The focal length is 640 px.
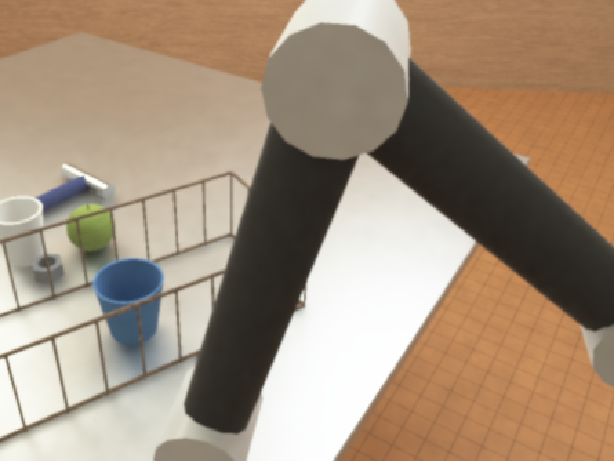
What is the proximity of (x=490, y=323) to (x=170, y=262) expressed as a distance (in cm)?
113.0

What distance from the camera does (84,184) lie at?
1045mm

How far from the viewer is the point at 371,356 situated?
79.8 cm

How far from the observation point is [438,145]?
1.144 feet

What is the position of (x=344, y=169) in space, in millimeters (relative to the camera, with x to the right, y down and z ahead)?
(21, -34, 358)

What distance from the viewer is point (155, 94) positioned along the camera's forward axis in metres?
1.396

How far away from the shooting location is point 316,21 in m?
0.298

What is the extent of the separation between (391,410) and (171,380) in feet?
2.915

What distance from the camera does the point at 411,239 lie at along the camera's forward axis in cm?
100.5

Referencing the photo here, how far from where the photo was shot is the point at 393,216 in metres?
1.055

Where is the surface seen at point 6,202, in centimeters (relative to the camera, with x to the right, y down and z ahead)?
(-42.3, -3.9, 88.1)

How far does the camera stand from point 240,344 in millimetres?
436

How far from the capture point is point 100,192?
103.1 centimetres

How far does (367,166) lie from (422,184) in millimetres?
823

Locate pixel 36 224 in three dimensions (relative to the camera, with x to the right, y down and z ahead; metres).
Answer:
(-0.371, -0.008, 0.862)
